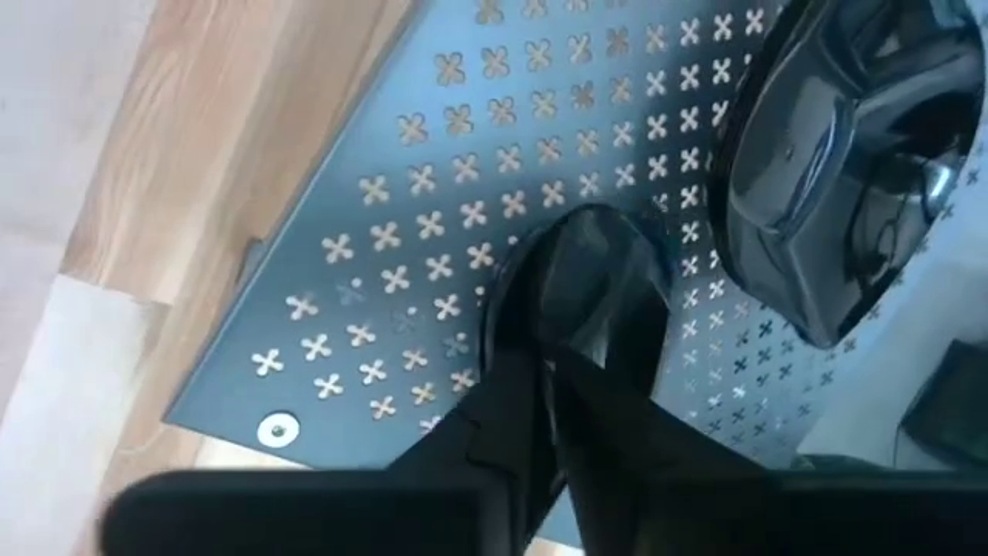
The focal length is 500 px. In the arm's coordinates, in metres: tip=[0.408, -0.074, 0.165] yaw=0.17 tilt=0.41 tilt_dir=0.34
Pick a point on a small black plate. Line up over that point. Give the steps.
Small black plate: pixel (579, 286)
Spot straight below the gripper: (509, 332)
Gap right in the picture ≈ 0.015 m
Gap up in the picture ≈ 0.014 m
Picture right, in the arm's axes = (cos(yaw), sin(yaw)) = (cos(0.17), sin(0.17)) = (0.986, 0.169)
Picture up, in the arm's axes = (-sin(yaw), cos(yaw)) = (-0.169, 0.986)
Move = gap right × picture right + gap up × picture up = 0.015 × (0.986, 0.169) + 0.014 × (-0.169, 0.986) = (0.012, 0.016) m
Target = tip + move = (0.408, -0.074) + (0.012, 0.016) = (0.420, -0.058) m
Distance to move = √(0.012² + 0.016²) = 0.02000 m
Lined up to begin with (within 0.02 m)? 0.02000 ≥ 0.02, so no
